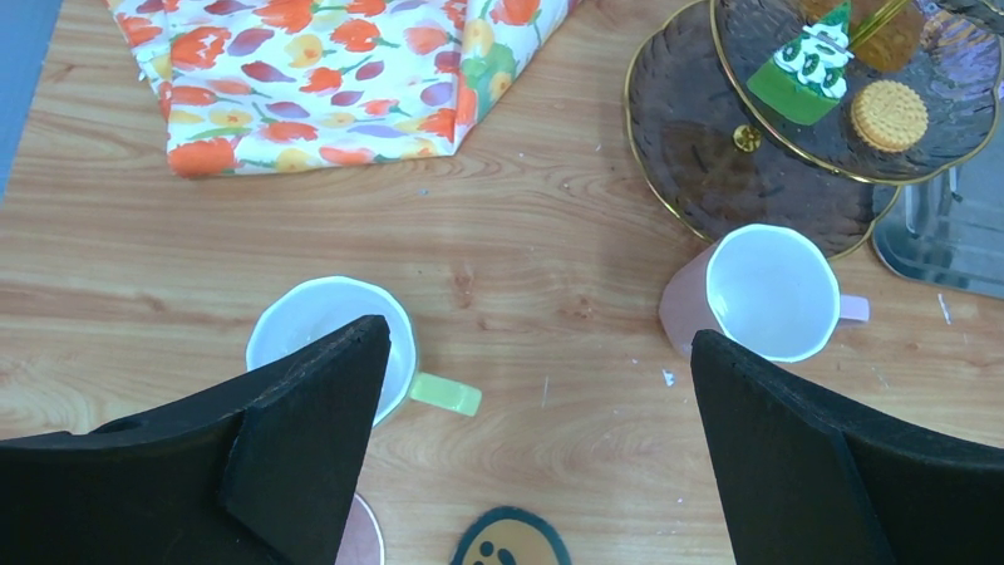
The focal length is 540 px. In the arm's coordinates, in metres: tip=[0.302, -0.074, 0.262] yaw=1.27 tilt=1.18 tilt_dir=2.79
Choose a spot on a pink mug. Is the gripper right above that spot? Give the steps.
Pink mug: at (756, 291)
Where the gripper would land: (494, 398)
Offset right in the picture: about 0.165 m
Offset up in the picture: about 0.069 m
Picture right, in the arm's axes = (cos(yaw), sin(yaw)) = (cos(1.27), sin(1.27)) = (0.296, 0.955)
Picture up, in the arm's axes = (-sin(yaw), cos(yaw)) = (-0.955, 0.296)
Move = offset right * picture right + offset up * picture up = 0.165 * (0.296, 0.955) + 0.069 * (-0.955, 0.296) = (-0.017, 0.178) m
Target = tip + move = (0.302, -0.074) + (-0.017, 0.178) = (0.285, 0.104) m
Distance to move = sqrt((-0.017)^2 + 0.178^2) = 0.179 m
Lined up (within 0.02 m)? 0.179 >= 0.02, so no
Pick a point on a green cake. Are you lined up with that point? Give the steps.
Green cake: at (800, 82)
Where the gripper would land: (494, 398)
Offset right in the picture: about 0.160 m
Offset up in the picture: about 0.172 m
Picture right, in the arm's axes = (cos(yaw), sin(yaw)) = (cos(1.27), sin(1.27)) = (0.296, 0.955)
Picture up, in the arm's axes = (-sin(yaw), cos(yaw)) = (-0.955, 0.296)
Move = offset right * picture right + offset up * picture up = 0.160 * (0.296, 0.955) + 0.172 * (-0.955, 0.296) = (-0.117, 0.204) m
Target = tip + move = (0.302, -0.074) + (-0.117, 0.204) = (0.185, 0.130) m
Distance to move = sqrt((-0.117)^2 + 0.204^2) = 0.235 m
Lined up (within 0.02 m)? 0.235 >= 0.02, so no
